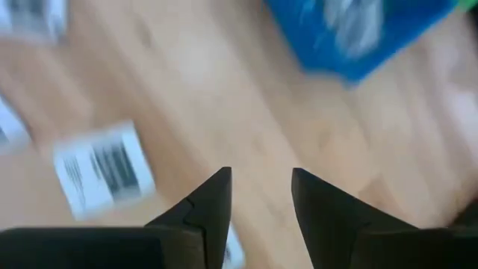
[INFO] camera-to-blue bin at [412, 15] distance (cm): 19
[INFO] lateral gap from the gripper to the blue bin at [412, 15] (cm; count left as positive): -12
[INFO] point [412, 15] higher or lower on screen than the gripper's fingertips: higher
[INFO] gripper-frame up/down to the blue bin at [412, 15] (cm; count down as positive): -8
